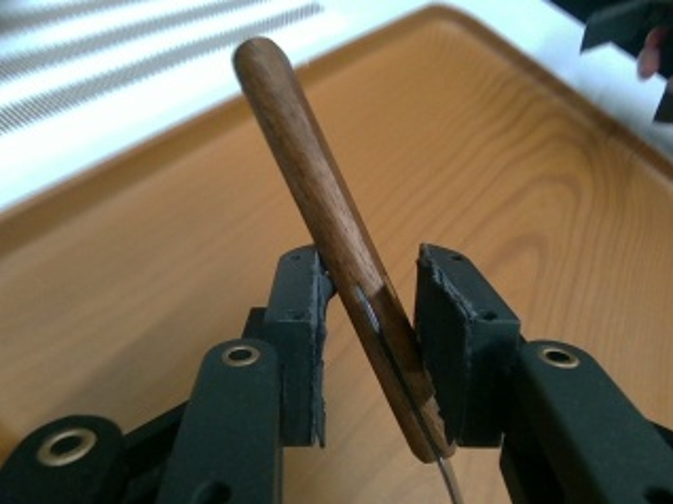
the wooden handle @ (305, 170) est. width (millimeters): 11
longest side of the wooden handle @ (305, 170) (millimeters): 91
